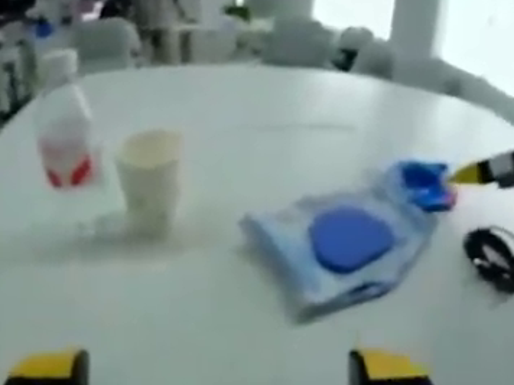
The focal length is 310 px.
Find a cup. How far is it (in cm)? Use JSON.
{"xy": [149, 155], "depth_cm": 26.6}
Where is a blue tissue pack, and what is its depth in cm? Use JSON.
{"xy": [341, 248], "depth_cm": 27.2}
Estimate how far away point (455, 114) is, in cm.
88.1
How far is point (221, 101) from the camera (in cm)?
62.5
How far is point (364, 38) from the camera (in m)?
2.120
